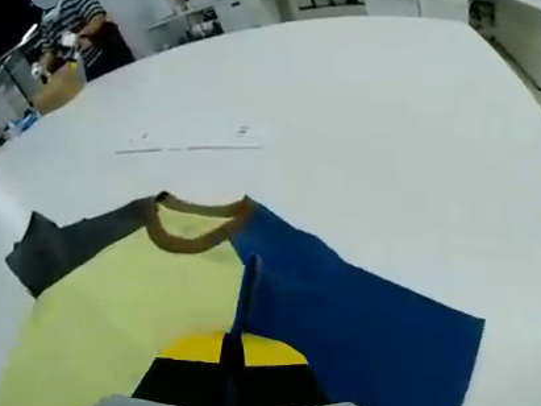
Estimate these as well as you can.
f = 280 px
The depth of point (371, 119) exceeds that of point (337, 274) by 12cm.
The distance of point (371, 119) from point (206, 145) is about 23cm.
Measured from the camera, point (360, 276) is 20cm away.
